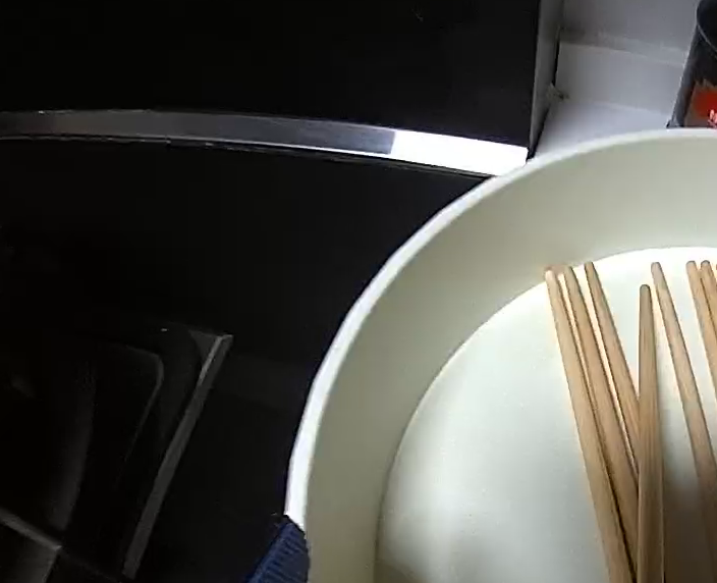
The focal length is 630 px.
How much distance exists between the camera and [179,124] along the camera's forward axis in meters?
0.395

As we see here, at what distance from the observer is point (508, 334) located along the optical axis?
23.1 centimetres

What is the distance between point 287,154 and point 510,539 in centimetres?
25.4

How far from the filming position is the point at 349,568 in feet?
0.558

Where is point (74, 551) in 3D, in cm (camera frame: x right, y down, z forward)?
(-10.4, 8.4, 18.8)

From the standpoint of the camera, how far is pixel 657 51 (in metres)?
0.318

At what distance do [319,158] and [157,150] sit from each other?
0.119m

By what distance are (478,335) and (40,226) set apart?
11.99 inches

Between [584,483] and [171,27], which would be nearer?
[584,483]

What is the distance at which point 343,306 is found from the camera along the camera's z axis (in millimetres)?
287

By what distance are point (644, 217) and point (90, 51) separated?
36.1 cm

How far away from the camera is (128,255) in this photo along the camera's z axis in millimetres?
338

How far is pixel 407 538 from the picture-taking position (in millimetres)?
191

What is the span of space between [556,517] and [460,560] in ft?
0.114

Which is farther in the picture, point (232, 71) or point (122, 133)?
point (122, 133)

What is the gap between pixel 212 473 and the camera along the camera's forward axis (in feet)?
0.809

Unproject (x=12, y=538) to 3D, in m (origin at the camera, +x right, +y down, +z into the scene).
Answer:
(-0.128, 0.079, 0.185)

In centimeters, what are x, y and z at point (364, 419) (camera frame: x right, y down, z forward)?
(0.1, 3.8, 18.5)

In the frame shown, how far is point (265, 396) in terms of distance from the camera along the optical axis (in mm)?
264

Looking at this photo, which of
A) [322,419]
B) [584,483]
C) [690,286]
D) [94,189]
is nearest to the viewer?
[322,419]

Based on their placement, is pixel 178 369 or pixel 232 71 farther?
pixel 232 71

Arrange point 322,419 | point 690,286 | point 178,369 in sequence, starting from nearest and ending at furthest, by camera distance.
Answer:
point 322,419, point 690,286, point 178,369

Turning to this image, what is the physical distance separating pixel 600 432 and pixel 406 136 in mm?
202
